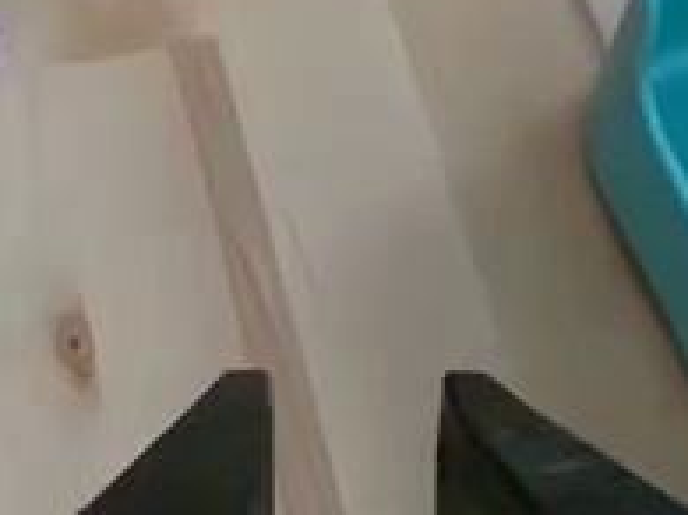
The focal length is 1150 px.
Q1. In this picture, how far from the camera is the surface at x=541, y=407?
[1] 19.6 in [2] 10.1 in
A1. [2] 10.1 in

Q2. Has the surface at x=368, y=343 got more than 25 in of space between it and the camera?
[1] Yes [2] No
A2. [2] No

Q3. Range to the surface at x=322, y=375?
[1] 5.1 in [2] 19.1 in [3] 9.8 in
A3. [3] 9.8 in

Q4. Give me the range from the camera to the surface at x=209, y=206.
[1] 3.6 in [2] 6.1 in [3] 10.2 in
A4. [3] 10.2 in

